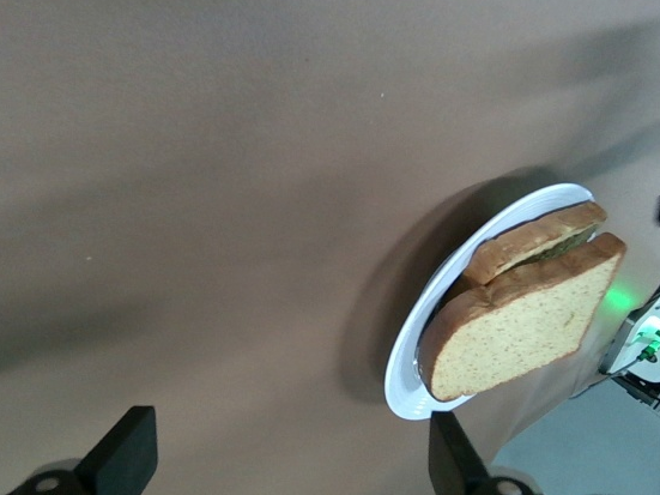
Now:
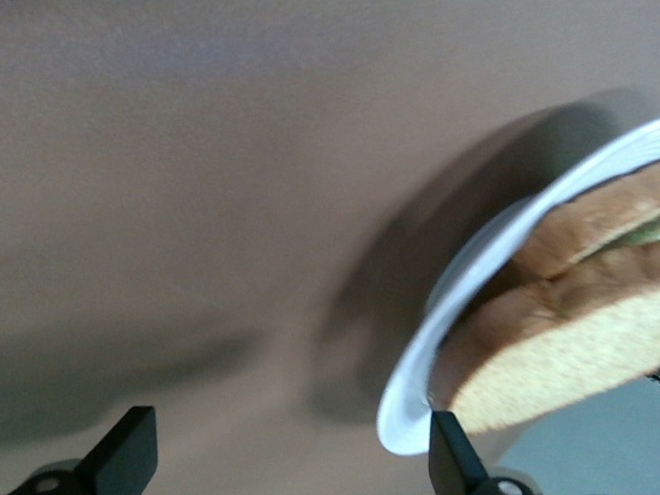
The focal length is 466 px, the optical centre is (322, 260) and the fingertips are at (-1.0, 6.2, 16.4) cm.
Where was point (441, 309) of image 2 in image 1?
[419, 306]
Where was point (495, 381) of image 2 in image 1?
[459, 352]
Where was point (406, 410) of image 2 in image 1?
[404, 382]
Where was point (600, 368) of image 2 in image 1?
[531, 346]
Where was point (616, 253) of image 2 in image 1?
[523, 267]
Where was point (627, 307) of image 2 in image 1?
[532, 299]
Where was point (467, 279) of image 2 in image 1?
[435, 286]
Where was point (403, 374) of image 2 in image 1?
[400, 351]
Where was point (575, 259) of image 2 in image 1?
[498, 272]
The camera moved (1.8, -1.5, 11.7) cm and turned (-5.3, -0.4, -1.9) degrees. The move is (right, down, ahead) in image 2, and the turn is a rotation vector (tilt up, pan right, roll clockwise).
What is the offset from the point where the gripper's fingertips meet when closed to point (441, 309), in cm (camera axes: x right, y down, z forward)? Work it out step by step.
Same point in image 1: (419, 306)
Lens distortion: small
Corrected for the turn = (419, 306) rotated by (5.3, 0.4, 1.9) degrees = (421, 266)
Shift in y = 266 - 309 = -43 px
Pixels from centre = 266 - 260 = 6 px
Depth = (focal length × move down - pixels from centre × move ahead) / shift = (466 × (-1.5) - 6 × 11.7) / (-43) = (-699 - 70.2) / (-43) = -769.2 / (-43) = 17.9 cm
Right of the camera = (x - centre x) × depth / focal length = (441 - 322) × 17.9 / 466 = 4.6 cm
Down from the camera = (y - centre y) × depth / focal length = (309 - 260) × 17.9 / 466 = 1.9 cm
From the fingertips = (right, down, depth) - fingertips = (4.6, 1.9, 17.9) - (-1.0, 6.2, 16.4) = (5.6, -4.3, 1.5) cm
Is that point where the fingertips would close? no
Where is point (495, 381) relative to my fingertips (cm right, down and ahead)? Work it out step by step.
Same point in image 1: (459, 352)
Lens distortion: small
Corrected for the turn = (459, 352) rotated by (5.3, 0.4, 1.9) degrees = (458, 313)
Shift in y = 313 - 381 = -68 px
Pixels from centre = 313 - 260 = 53 px
Depth = (focal length × move down - pixels from centre × move ahead) / shift = (466 × (-1.5) - 53 × 11.7) / (-68) = (-699 - 620.1) / (-68) = -1319.1 / (-68) = 19.4 cm
Right of the camera = (x - centre x) × depth / focal length = (495 - 322) × 19.4 / 466 = 7.2 cm
Down from the camera = (y - centre y) × depth / focal length = (381 - 260) × 19.4 / 466 = 5.0 cm
From the fingertips = (right, down, depth) - fingertips = (7.2, 5.0, 19.4) - (-1.0, 6.2, 16.4) = (8.2, -1.2, 3.0) cm
Is that point where the fingertips would close? no
